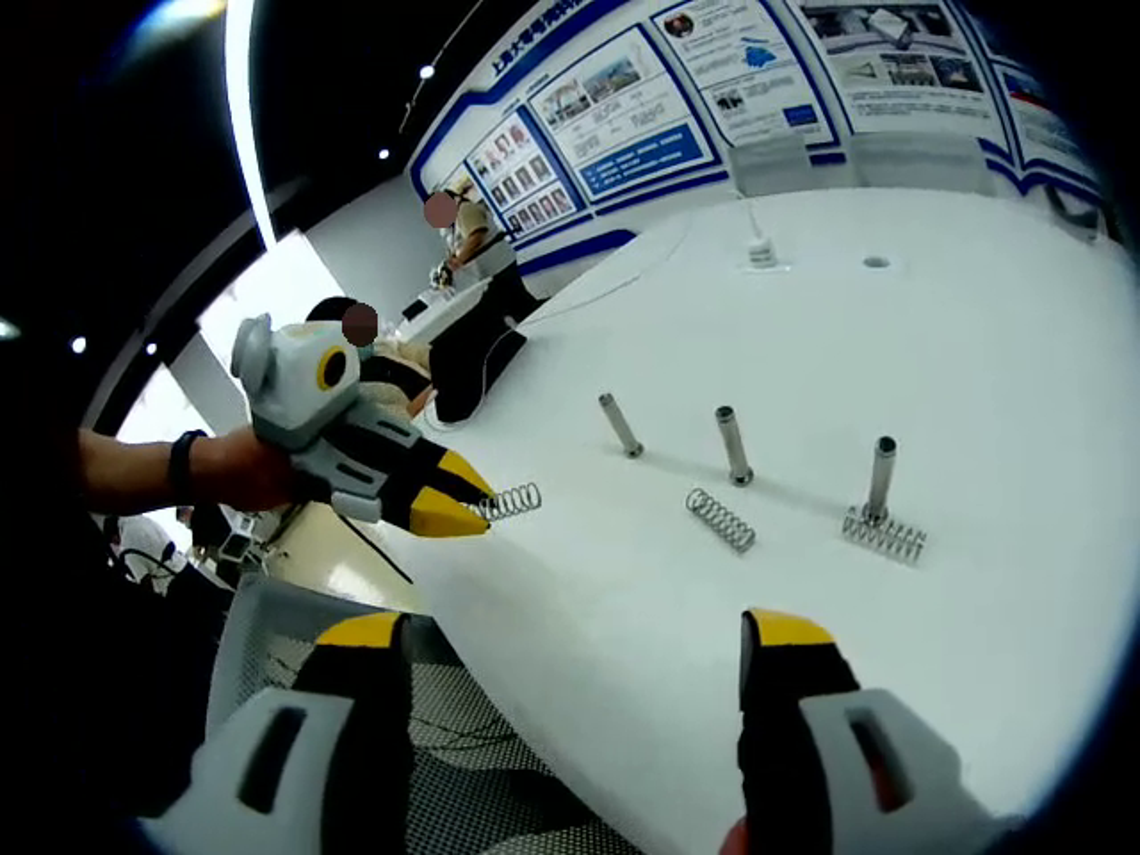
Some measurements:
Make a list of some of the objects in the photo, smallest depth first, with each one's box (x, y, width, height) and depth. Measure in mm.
metal pin: [864, 436, 34, 89], 134 mm
metal pin: [716, 406, 37, 80], 227 mm
blue white wall poster: [467, 112, 110, 125], 2811 mm

